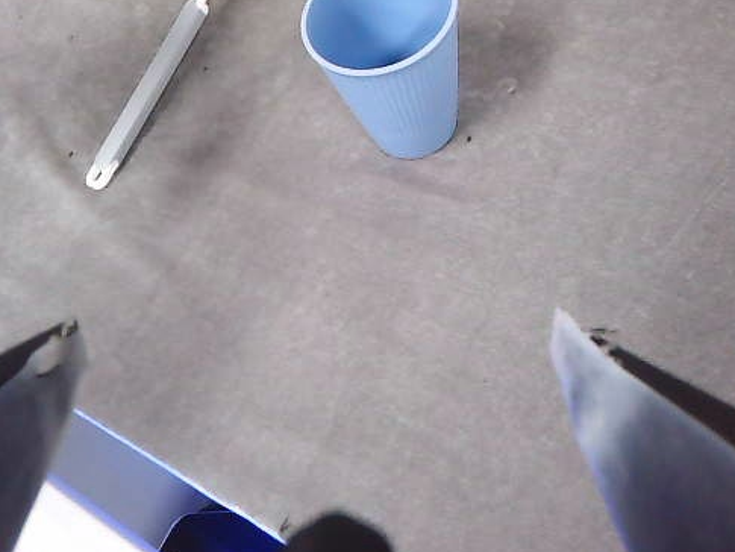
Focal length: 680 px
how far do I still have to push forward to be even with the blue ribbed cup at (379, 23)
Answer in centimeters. About 30.2 cm along the axis.
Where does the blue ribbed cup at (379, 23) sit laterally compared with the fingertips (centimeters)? Maybe 3.3 cm right.
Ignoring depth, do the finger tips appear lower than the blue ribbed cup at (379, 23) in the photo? Yes.
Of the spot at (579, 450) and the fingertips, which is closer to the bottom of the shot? The spot at (579, 450) is nearer the bottom of the shot than the fingertips.
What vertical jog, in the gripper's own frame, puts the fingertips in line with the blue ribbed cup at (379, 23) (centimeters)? You'd move 2.7 cm up.
